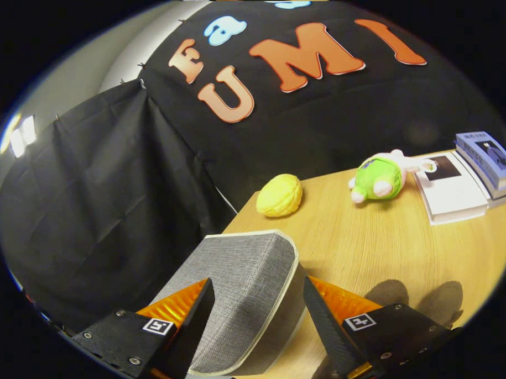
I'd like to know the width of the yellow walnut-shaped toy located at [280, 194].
5.8 in
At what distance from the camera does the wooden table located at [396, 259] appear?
9.9 in
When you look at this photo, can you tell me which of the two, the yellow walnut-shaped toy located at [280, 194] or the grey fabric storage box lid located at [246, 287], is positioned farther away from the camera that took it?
The yellow walnut-shaped toy
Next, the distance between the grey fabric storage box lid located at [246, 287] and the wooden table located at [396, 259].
10.9 in
